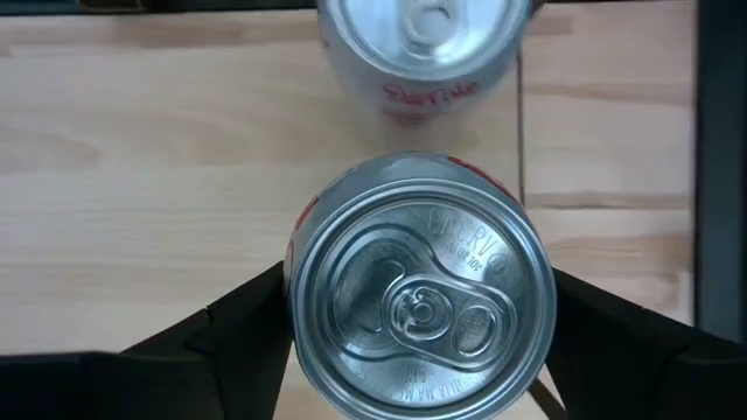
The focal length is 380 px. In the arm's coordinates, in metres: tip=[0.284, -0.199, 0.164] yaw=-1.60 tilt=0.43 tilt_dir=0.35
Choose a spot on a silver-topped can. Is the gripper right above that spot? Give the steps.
Silver-topped can: at (417, 300)
Where the gripper would land: (412, 279)
Offset right in the picture ≈ 0.003 m
Offset up in the picture ≈ -0.001 m
Picture right, in the arm's axes = (cos(yaw), sin(yaw)) = (cos(-1.60), sin(-1.60)) = (-0.029, -1.000)
Picture up, in the arm's axes = (-sin(yaw), cos(yaw)) = (1.000, -0.029)
Move = offset right * picture right + offset up * picture up = 0.003 * (-0.029, -1.000) + (-0.001) * (1.000, -0.029) = (-0.001, -0.003) m
Goal = tip + move = (0.284, -0.199) + (-0.001, -0.003) = (0.283, -0.202) m
Distance to move = sqrt((-0.001)^2 + (-0.003)^2) = 0.003 m
Lined up (within 0.02 m)? 0.003 < 0.02, so yes
